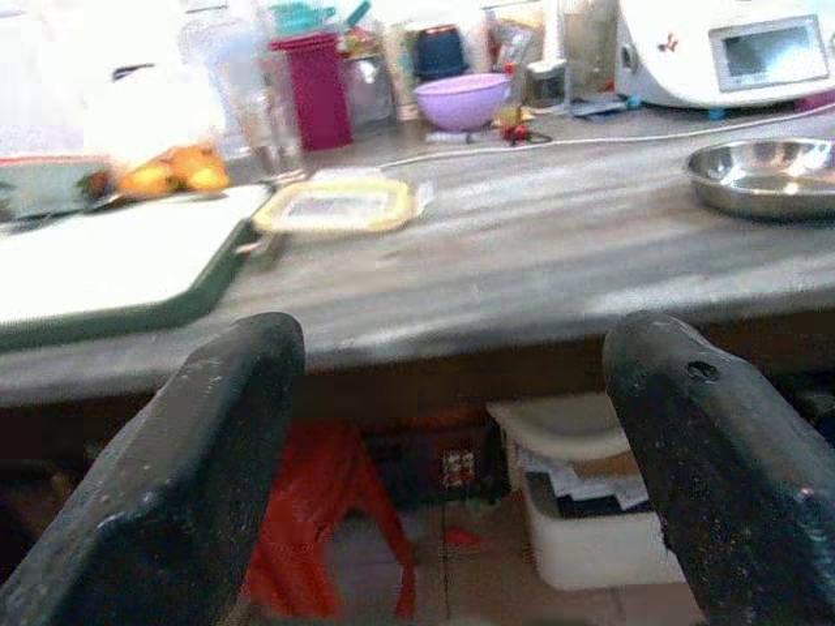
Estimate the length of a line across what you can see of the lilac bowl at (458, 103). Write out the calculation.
Physical size ≈ 12.1 cm
Edge pixels: (421, 108), (507, 97)
Apparent size = sqrt((507 - 421)^2 + (108 - 97)^2) = 87 px
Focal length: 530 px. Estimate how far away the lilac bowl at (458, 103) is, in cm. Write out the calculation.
Depth = focal length * physical size / apparent size = 530 * 12.1 / 87 = 73.7 cm
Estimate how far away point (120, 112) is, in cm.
60.8
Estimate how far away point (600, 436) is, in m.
0.777
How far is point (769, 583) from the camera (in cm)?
5.8
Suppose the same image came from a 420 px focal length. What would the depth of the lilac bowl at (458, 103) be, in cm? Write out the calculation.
Depth = focal length * physical size / apparent size = 420 * 12.1 / 87 = 58.4 cm
